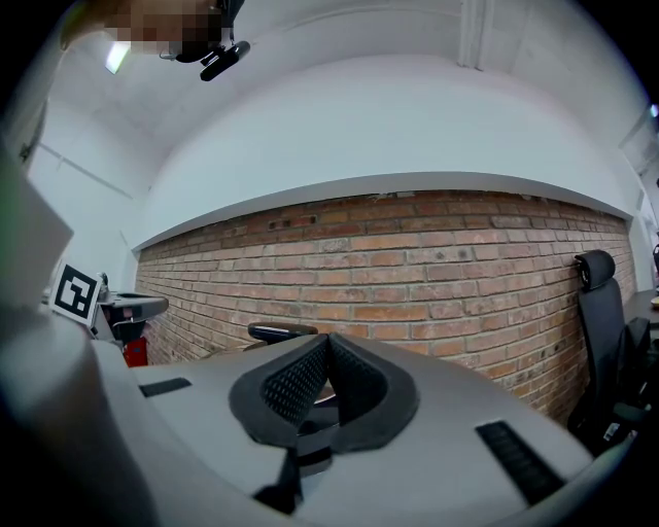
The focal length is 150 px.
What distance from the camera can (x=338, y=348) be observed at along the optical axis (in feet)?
0.30

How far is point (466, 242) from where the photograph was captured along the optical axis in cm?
42.3

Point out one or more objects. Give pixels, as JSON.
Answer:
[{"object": "office chair", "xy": [602, 341]}]

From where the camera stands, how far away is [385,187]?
480 millimetres

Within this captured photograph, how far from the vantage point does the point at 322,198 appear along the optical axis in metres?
0.56

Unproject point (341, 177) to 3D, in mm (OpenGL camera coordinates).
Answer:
(38, 249, -449)

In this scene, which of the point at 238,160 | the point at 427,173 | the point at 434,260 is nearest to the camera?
the point at 427,173

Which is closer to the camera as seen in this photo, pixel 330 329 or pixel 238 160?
pixel 330 329

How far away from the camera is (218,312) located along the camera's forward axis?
0.63 m

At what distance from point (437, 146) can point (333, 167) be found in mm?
357

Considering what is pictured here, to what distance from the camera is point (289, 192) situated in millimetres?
519

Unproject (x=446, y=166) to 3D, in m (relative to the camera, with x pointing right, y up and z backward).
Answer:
(0.353, 0.278, -0.364)

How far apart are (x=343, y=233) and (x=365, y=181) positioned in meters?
0.19

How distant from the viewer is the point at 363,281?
0.49m

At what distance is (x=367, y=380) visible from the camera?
0.220ft

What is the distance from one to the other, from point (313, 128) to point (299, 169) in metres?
0.25

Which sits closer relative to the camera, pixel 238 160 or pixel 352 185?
pixel 352 185

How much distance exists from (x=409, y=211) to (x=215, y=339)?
0.99m
